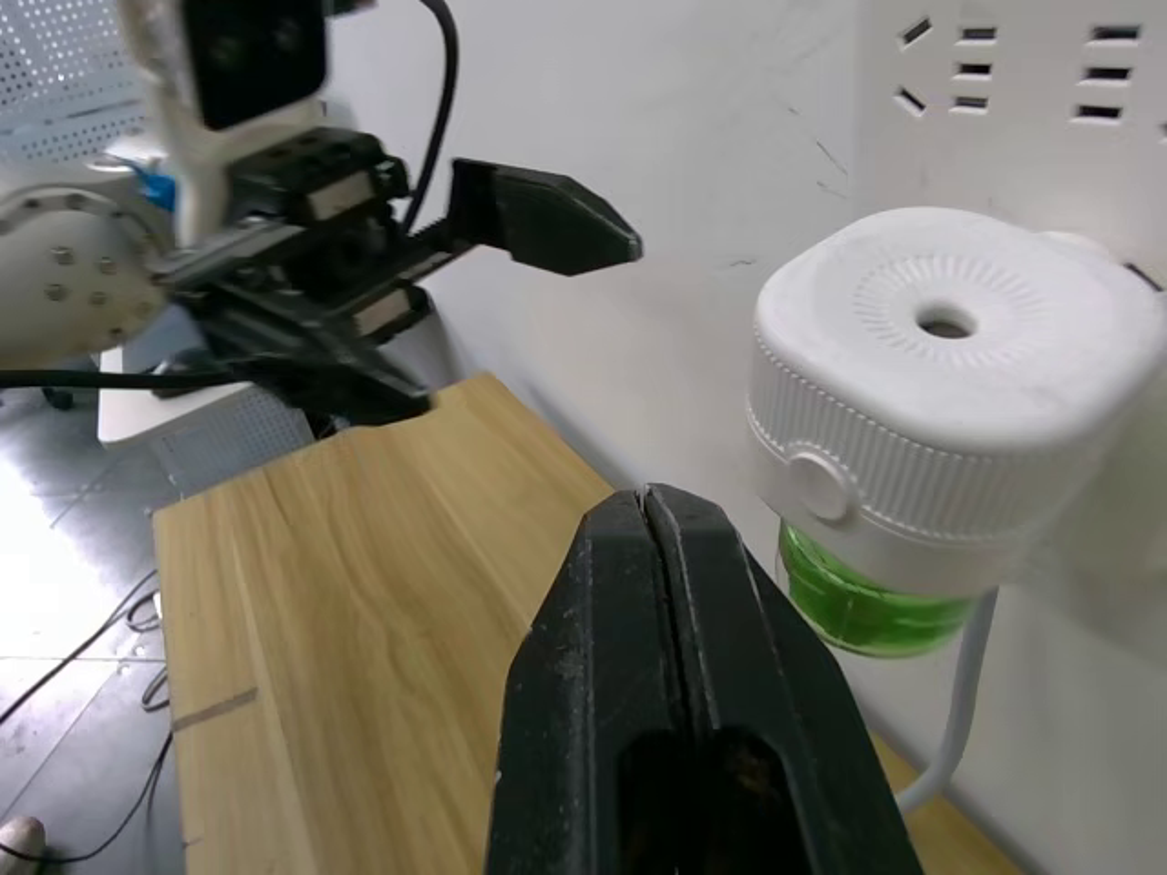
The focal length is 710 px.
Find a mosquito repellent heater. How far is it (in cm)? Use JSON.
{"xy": [954, 360], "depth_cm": 11.2}
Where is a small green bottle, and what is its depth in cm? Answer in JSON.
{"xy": [861, 602], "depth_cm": 13.9}
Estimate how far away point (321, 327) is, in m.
0.156
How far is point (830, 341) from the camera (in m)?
0.118
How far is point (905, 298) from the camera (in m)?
0.124
